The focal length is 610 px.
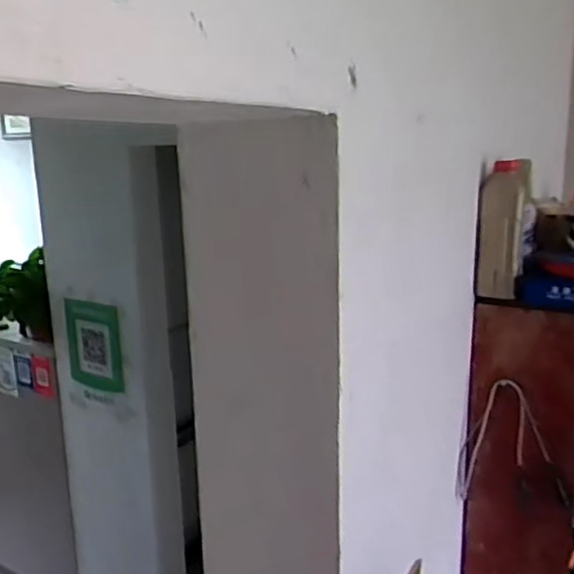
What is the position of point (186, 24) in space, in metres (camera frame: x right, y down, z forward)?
(-0.085, -0.222, 0.512)

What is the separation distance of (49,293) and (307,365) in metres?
1.70

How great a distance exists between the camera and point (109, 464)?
2.26 meters

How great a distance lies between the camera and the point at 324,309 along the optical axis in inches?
31.53

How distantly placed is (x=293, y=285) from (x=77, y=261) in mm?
1527

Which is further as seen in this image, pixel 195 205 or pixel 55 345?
pixel 55 345

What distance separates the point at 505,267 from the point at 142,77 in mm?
1013

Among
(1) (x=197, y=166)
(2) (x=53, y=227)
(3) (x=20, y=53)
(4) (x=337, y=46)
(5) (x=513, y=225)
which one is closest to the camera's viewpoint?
(3) (x=20, y=53)

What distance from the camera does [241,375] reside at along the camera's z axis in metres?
0.93

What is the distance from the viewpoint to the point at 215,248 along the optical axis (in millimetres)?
906

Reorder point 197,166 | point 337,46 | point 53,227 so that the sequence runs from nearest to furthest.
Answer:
point 337,46 → point 197,166 → point 53,227

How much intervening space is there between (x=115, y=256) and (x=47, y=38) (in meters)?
1.74

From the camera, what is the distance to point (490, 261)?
1.31 metres

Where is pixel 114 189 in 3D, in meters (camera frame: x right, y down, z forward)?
(-0.568, -0.321, 1.988)

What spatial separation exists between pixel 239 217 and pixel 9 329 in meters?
1.95

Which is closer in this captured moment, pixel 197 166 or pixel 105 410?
pixel 197 166

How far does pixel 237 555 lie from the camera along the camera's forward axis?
104.6 cm

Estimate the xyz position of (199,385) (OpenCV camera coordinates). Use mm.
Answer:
(-143, 160, 984)

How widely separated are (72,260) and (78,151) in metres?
0.39

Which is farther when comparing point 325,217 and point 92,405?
point 92,405

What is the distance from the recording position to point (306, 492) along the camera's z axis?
899 millimetres

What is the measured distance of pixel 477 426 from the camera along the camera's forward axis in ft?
4.56

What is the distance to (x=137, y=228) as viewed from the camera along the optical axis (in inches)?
80.28
